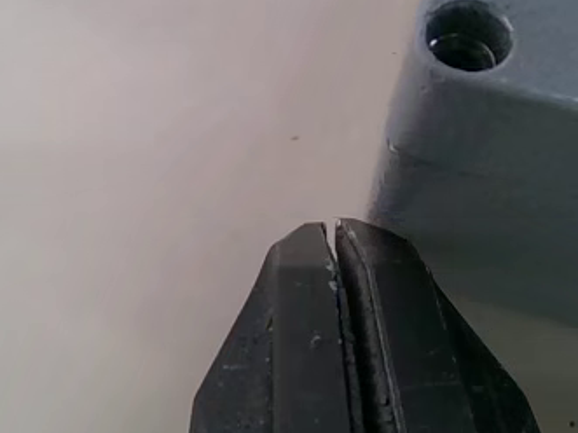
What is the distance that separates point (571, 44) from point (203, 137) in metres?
0.07

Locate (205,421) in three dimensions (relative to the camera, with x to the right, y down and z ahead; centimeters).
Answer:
(-0.8, 1.9, 6.4)

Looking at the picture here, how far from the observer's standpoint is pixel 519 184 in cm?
6.9

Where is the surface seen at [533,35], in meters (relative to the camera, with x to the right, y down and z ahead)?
(0.021, -0.016, 0.060)

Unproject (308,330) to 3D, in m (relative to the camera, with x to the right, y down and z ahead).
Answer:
(0.002, 0.012, 0.071)

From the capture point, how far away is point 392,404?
0.06 meters

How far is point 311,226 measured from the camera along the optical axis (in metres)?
0.09

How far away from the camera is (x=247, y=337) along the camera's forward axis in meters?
0.07

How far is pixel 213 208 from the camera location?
0.11 meters

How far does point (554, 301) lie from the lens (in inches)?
3.60

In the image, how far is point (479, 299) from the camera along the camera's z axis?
9.8cm

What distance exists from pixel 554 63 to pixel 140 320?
0.229 ft

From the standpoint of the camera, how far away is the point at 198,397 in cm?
6.7

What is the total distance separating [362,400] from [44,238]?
0.211ft

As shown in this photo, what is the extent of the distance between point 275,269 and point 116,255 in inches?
1.46

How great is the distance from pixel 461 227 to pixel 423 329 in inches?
0.54

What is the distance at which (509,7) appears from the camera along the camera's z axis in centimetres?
6.0

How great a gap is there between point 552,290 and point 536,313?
10mm
